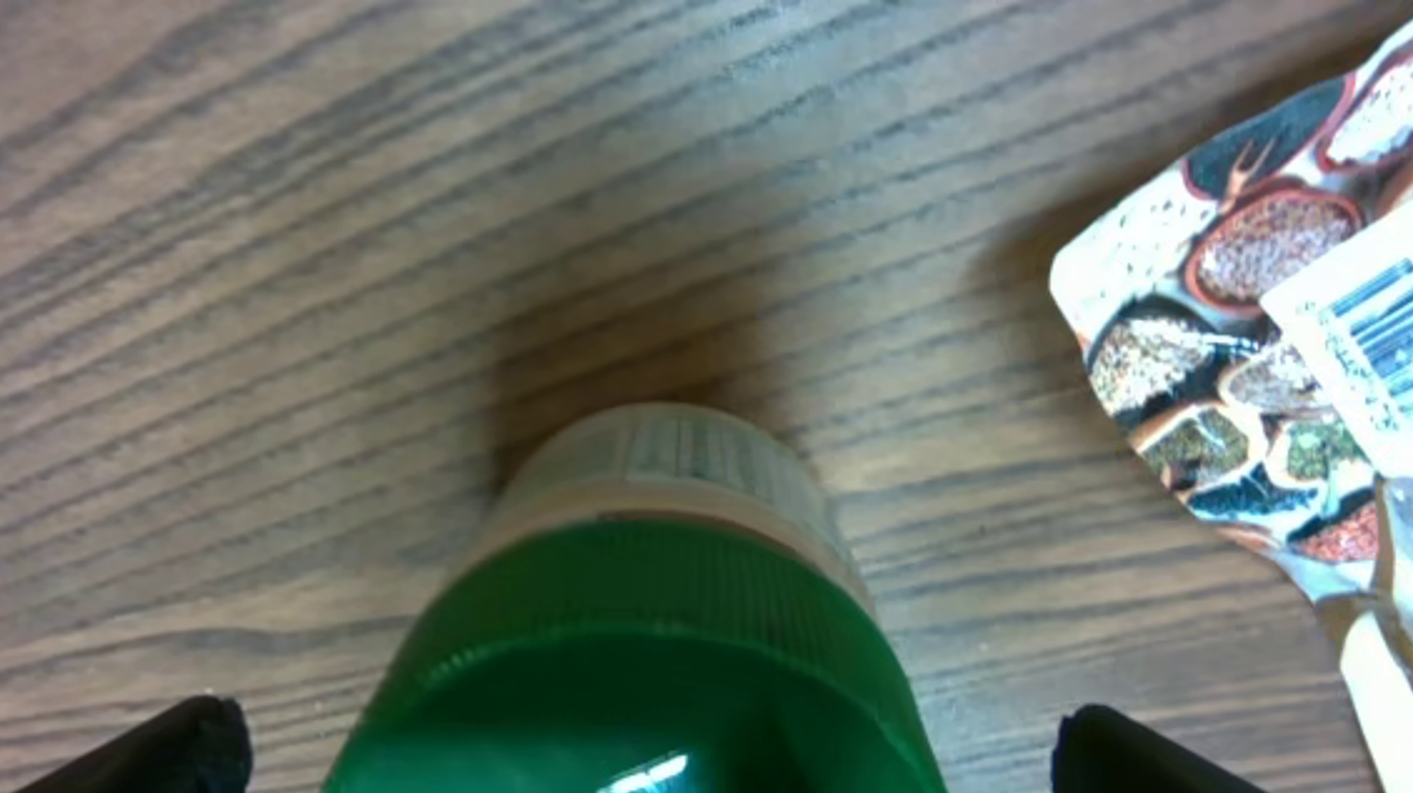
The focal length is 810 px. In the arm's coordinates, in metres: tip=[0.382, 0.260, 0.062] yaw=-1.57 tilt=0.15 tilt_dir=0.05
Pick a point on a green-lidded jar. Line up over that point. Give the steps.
Green-lidded jar: at (638, 734)
Where the gripper would land: (666, 744)
Offset right in the image ≈ -0.003 m
Offset up in the image ≈ 0.012 m
Image right, in the arm's axes = (cos(yaw), sin(yaw)) = (cos(-1.57), sin(-1.57)) = (0.001, -1.000)
Image up, in the arm's axes = (-sin(yaw), cos(yaw)) = (1.000, 0.001)
Move = offset right × image right + offset up × image up = -0.003 × (0.001, -1.000) + 0.012 × (1.000, 0.001) = (0.012, 0.003) m
New position = tip + move = (0.382, 0.260) + (0.012, 0.003) = (0.394, 0.263) m
Length of the move = √(0.012² + 0.003²) = 0.012 m
Already lined up (within 0.02 m)? 0.012 < 0.02, so yes
